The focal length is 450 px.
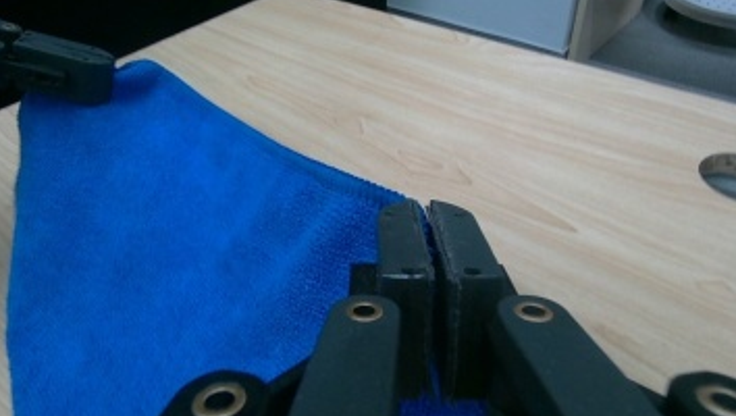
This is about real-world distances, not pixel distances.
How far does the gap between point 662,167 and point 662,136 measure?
3.6 cm

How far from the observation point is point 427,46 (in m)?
0.447

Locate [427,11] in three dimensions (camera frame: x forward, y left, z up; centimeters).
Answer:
(172.0, -22.8, 75.2)

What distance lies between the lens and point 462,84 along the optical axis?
15.32 inches

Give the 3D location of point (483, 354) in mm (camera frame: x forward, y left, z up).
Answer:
(79, -20, -26)

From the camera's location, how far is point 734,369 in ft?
0.637

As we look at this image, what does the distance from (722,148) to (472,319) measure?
0.316 meters

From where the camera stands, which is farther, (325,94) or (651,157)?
(325,94)

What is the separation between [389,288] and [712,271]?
23.3 cm

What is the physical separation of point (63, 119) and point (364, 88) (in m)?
0.233

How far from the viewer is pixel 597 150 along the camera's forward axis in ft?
1.011

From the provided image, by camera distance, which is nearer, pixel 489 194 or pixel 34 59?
pixel 34 59

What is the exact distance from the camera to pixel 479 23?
1593 millimetres

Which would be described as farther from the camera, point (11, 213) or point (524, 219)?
point (11, 213)

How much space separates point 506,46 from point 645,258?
0.866ft

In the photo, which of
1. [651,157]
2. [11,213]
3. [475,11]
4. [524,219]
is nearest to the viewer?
[524,219]

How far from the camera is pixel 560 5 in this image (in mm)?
1353

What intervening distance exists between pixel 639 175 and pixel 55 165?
34.0 cm

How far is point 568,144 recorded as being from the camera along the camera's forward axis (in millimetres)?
317

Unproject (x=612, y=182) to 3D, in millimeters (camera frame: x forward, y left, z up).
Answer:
(285, -157, 17)

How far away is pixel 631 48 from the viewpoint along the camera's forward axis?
1540mm

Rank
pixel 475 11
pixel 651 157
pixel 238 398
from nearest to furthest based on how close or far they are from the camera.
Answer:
pixel 238 398
pixel 651 157
pixel 475 11

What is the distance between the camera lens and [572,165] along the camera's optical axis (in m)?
0.301
